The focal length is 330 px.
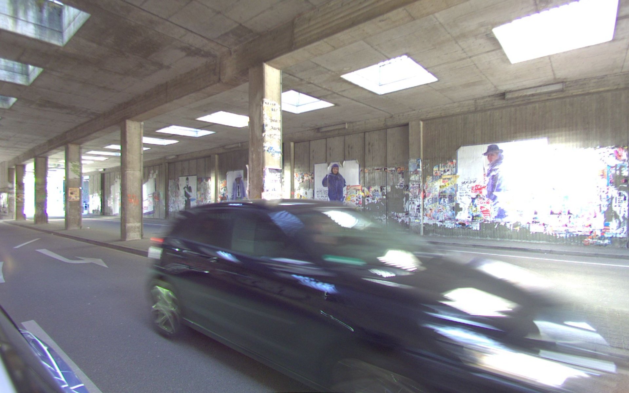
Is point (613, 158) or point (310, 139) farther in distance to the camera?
point (310, 139)

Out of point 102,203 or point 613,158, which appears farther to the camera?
point 102,203

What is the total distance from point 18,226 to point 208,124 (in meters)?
15.6

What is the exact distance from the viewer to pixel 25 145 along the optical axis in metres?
19.6

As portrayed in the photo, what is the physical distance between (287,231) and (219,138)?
1563 centimetres

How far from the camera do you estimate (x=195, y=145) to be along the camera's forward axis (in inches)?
801

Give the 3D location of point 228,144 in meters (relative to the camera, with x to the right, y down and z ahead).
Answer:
(-5.02, -3.09, 20.32)

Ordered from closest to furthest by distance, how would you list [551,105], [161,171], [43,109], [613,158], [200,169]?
[613,158]
[551,105]
[43,109]
[200,169]
[161,171]

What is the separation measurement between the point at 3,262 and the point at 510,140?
1515 cm

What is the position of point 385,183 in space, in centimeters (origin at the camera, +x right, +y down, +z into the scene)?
(326, -48, 1412)

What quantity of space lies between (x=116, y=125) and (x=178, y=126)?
10.5 feet

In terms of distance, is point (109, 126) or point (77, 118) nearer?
point (109, 126)

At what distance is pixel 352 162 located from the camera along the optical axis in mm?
15198

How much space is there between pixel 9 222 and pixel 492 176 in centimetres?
3118

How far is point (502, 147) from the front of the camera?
11.2 meters

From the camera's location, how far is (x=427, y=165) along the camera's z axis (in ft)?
42.2

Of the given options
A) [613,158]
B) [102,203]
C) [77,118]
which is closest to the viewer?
[613,158]

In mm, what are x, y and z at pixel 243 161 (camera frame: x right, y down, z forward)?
(-4116, -2027, 20334)

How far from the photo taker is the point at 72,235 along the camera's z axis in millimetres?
13464

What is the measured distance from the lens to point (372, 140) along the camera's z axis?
14.5m

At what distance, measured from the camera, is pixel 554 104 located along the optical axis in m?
10.3

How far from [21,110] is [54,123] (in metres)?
1.99

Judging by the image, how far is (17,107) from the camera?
1196 cm
